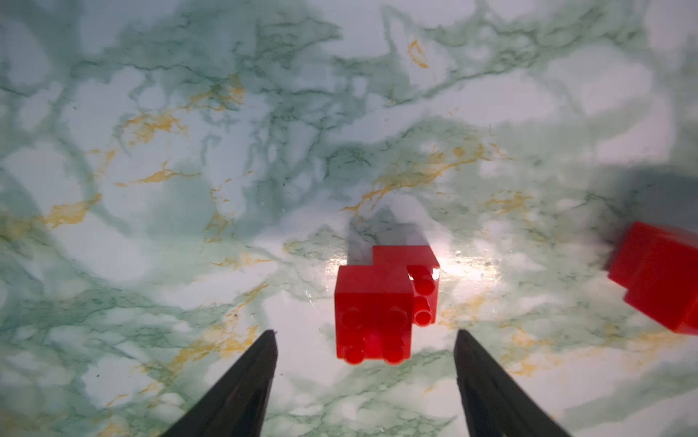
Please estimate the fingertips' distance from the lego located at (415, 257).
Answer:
around 4 centimeters
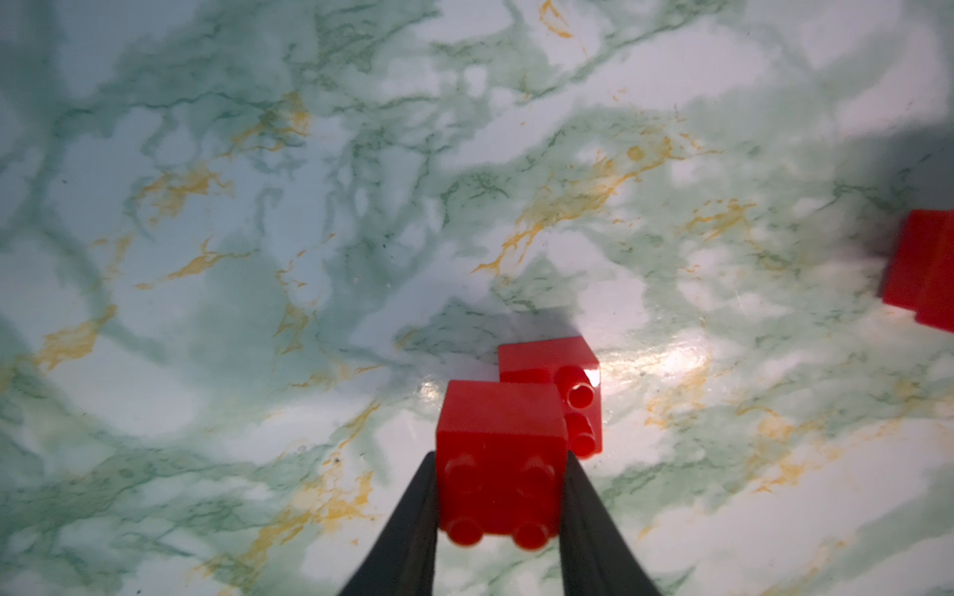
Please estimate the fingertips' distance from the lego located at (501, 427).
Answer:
around 2 centimeters
